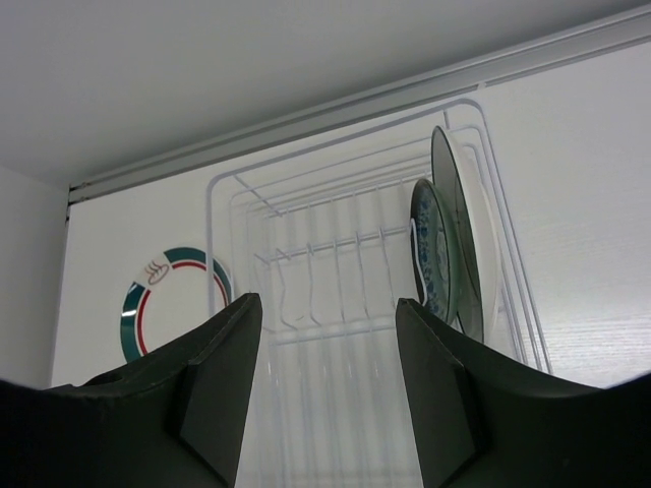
What is the separation between the fingertips and the small patterned plate at pixel column 432, row 254? Tell me briefly.
Roughly 24.6 centimeters.
